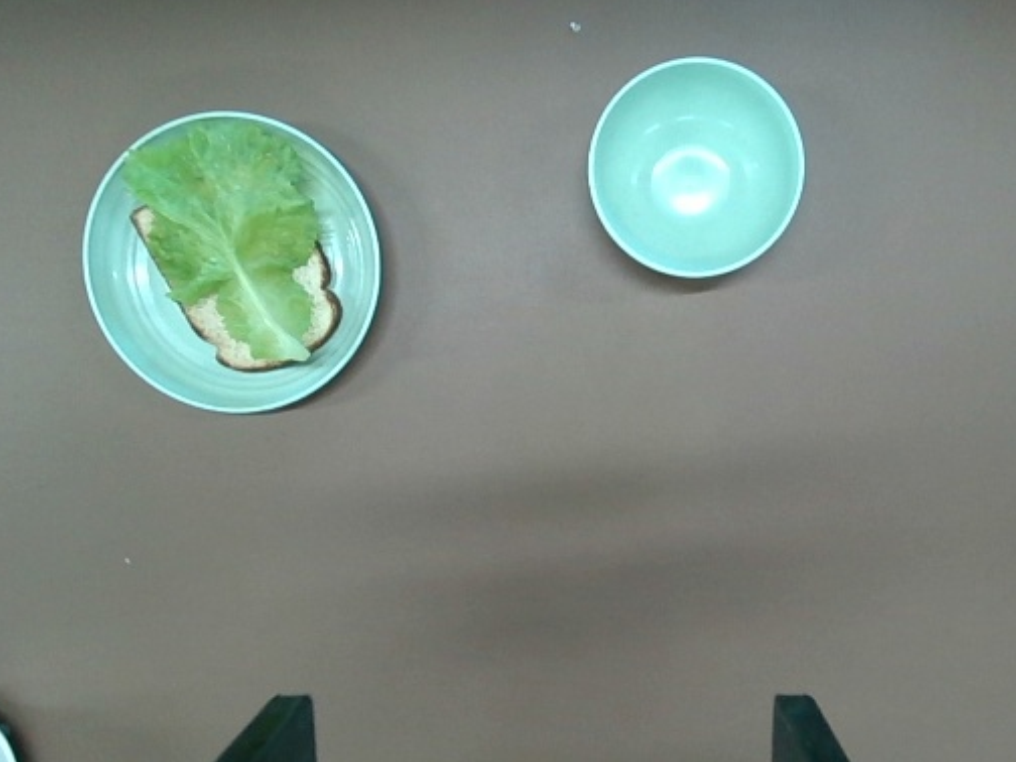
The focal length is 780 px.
Question: Considering only width, is the pale green bowl seen at x=698, y=146 narrow enough to pass between fingers opened to 8.1 cm?
Answer: No

Question: In comparison with the green plate seen at x=148, y=329, is the pale green bowl seen at x=698, y=146 positioned left or right in the photo?
Answer: right

Question: vertically in the picture, does the pale green bowl seen at x=698, y=146 go down or up to reach the green plate seen at x=148, y=329?
Answer: down

